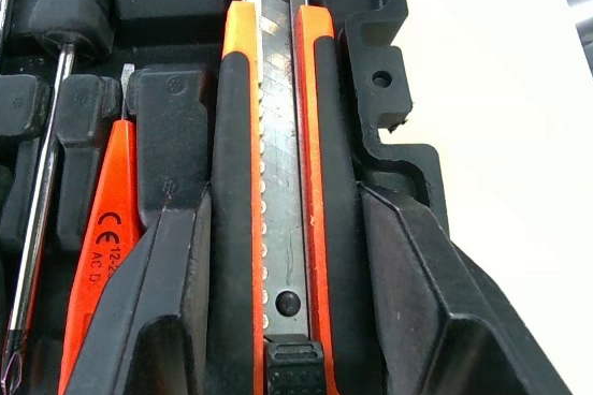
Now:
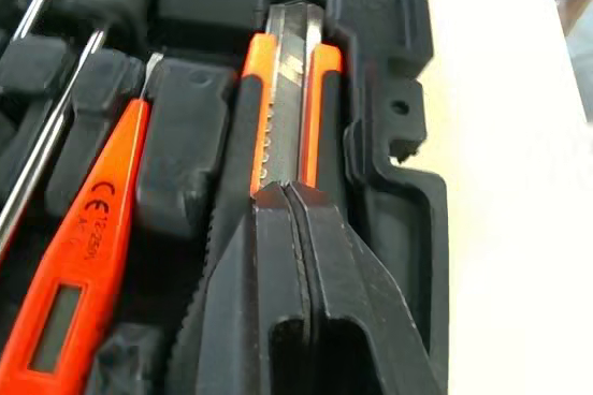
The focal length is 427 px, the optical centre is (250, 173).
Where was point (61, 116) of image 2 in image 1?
[51, 152]
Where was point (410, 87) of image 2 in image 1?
[389, 53]
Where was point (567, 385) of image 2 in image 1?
[575, 318]
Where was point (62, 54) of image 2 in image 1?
[36, 88]
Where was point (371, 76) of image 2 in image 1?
[347, 49]
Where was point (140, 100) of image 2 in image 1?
[123, 120]
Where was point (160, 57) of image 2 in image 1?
[132, 69]
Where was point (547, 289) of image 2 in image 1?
[549, 229]
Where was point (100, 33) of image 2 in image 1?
[67, 56]
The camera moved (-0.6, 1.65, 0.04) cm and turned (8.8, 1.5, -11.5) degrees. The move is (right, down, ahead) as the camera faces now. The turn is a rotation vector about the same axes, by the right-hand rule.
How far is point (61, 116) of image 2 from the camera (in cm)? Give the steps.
Same point in image 1: (51, 152)
Lens distortion: small
With the camera's turn undone = (51, 152) rotated by (-8.8, -1.5, 11.5) degrees = (40, 177)
Parallax in y = 177 - 116 = 61 px
Pixels from centre = 177 - 173 = 4 px
Depth = (focal length · move down - pixels from centre · move ahead) / parallax = (427 · 1.65 - 4 · 0.04) / 61 = (704.55 - 0.16) / 61 = 704.39 / 61 = 11.5 cm
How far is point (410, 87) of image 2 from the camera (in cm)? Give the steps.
Same point in image 1: (389, 53)
Lens distortion: small
With the camera's turn undone = (389, 53) rotated by (-8.8, -1.5, 11.5) degrees = (387, 149)
Parallax in y = 149 - 87 = 62 px
Pixels from centre = 149 - 173 = -24 px
Depth = (focal length · move down - pixels from centre · move ahead) / parallax = (427 · 1.65 - (-24) · 0.04) / 62 = (704.55 - (-0.96)) / 62 = 705.51 / 62 = 11.4 cm
